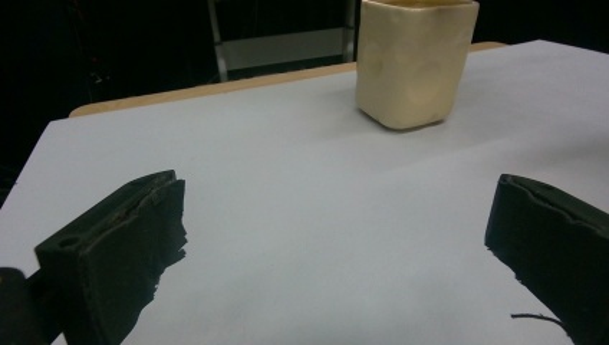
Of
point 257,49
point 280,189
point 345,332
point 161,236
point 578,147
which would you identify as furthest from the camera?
point 257,49

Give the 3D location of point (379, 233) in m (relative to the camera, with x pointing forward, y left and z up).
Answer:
(0.202, -0.049, -0.039)

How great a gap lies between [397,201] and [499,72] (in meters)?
0.349

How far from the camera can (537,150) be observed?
278 mm

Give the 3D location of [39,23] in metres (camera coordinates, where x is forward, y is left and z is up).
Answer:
(1.041, 0.890, 0.500)

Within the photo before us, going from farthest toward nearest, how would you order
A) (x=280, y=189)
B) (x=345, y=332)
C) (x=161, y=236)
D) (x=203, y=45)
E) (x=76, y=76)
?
(x=203, y=45)
(x=76, y=76)
(x=280, y=189)
(x=345, y=332)
(x=161, y=236)

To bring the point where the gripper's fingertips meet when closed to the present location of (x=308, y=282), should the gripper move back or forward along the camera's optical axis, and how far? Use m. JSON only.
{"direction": "forward", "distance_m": 0.060}

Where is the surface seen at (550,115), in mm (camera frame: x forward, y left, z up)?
(332, -265, 61)

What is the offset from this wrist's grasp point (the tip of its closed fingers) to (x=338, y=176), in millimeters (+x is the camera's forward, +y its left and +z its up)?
(140, -18, 5)

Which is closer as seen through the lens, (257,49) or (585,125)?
(585,125)

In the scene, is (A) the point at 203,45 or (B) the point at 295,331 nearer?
(B) the point at 295,331

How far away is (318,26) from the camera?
1.747 metres

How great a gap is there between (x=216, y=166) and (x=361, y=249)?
14.6cm

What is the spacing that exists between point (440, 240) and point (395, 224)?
0.029m

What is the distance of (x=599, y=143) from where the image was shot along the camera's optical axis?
28.6 centimetres

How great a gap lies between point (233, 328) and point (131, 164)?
0.189m

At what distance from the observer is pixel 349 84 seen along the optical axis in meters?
0.425

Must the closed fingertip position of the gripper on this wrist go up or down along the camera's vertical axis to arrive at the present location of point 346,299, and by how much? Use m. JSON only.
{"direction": "down", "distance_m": 0.060}

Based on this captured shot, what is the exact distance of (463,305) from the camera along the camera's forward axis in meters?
0.160

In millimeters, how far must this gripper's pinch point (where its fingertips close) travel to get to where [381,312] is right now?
83

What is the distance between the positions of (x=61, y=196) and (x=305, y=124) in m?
0.221

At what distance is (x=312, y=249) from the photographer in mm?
192

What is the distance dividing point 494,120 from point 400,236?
213mm

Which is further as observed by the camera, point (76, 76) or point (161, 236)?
point (76, 76)

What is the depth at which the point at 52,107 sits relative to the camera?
117.7 centimetres

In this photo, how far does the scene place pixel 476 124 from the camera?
321 millimetres

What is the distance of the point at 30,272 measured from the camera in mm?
183
